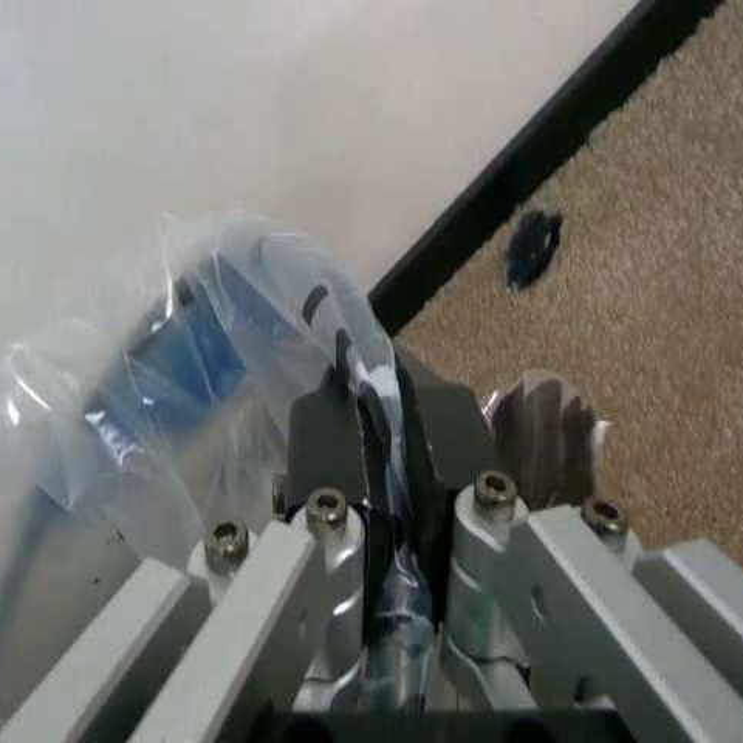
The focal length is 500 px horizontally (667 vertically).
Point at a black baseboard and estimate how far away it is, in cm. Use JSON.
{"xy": [393, 294], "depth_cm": 48.7}
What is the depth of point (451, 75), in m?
0.39
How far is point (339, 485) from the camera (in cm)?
9.2
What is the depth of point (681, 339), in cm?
33.9
